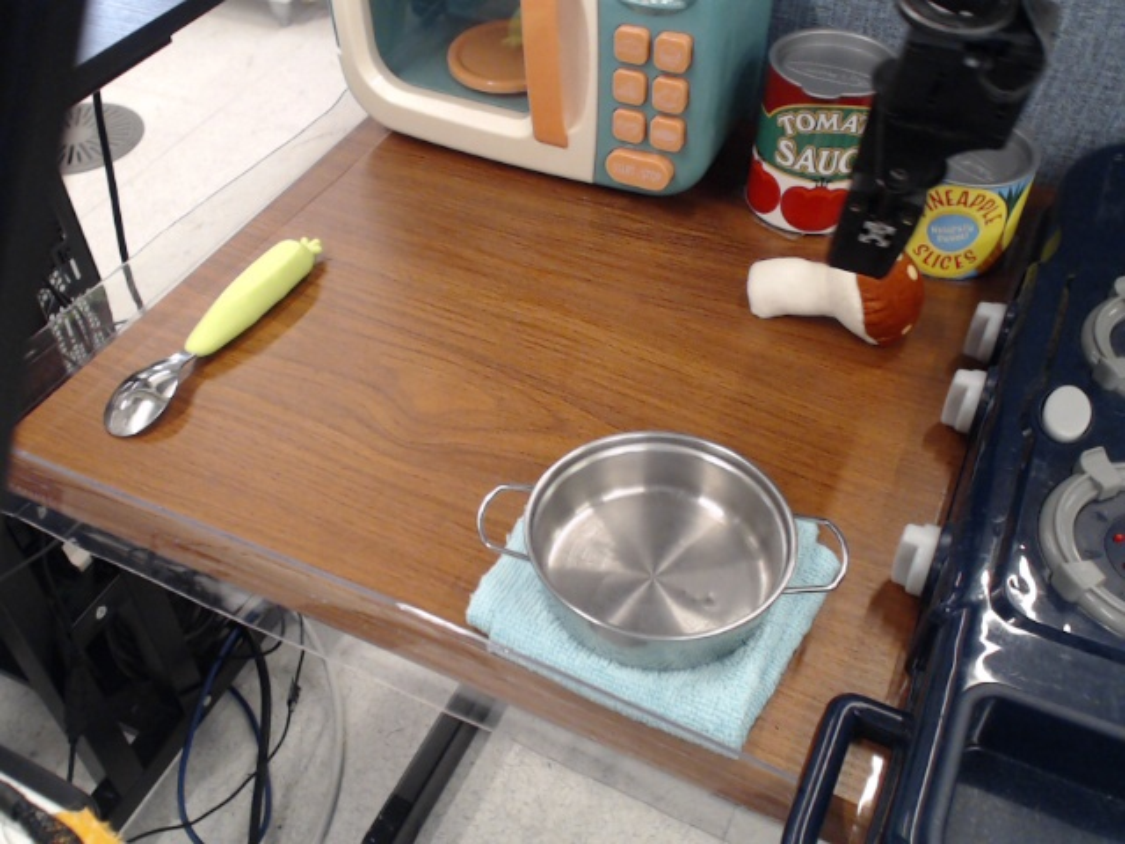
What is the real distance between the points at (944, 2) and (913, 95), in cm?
3.7
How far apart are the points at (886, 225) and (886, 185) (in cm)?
1.9
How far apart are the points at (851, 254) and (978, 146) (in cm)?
6.5
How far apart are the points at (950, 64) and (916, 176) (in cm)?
4.0
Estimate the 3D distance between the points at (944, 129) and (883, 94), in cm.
2.8
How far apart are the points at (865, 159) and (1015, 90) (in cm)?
9.9
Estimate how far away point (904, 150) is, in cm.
39.7
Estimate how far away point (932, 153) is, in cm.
39.6
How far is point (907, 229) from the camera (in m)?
0.411
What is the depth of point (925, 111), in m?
0.398
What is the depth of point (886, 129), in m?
0.403
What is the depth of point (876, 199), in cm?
40.4
